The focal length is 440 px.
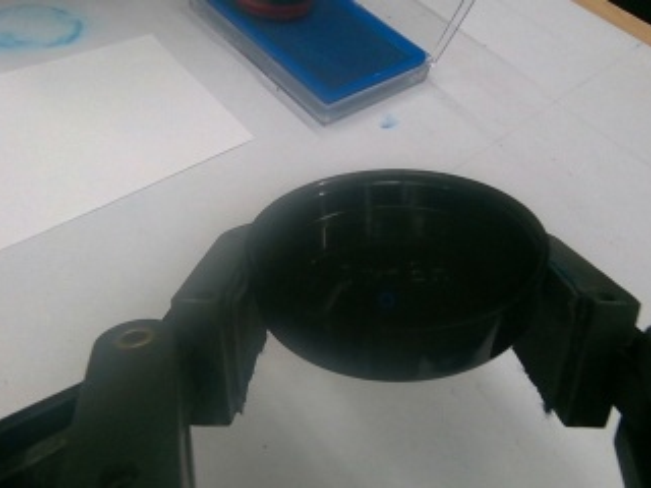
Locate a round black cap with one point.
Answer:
[395,275]

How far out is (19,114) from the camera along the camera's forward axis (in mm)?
217

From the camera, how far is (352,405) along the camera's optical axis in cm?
15.8

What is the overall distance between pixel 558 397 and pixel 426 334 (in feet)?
0.100

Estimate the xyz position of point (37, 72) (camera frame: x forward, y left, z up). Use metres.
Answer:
(0.236, 0.150, 0.090)

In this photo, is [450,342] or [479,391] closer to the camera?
[450,342]

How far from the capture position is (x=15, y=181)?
0.195 m

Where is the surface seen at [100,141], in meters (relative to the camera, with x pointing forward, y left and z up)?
(0.214, 0.107, 0.049)

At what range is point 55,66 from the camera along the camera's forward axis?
0.790 feet

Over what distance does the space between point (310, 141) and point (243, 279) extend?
158 mm

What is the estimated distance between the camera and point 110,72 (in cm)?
24.4

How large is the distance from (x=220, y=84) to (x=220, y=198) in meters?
0.083

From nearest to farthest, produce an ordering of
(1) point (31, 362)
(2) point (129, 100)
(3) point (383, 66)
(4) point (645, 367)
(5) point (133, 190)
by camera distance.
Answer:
(4) point (645, 367) < (1) point (31, 362) < (5) point (133, 190) < (2) point (129, 100) < (3) point (383, 66)

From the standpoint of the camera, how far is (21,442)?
2.52 inches

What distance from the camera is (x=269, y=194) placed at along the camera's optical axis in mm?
209

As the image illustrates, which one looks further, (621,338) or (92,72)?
(92,72)

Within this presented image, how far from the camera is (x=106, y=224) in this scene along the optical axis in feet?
0.619

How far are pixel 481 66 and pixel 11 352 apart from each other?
30.4cm
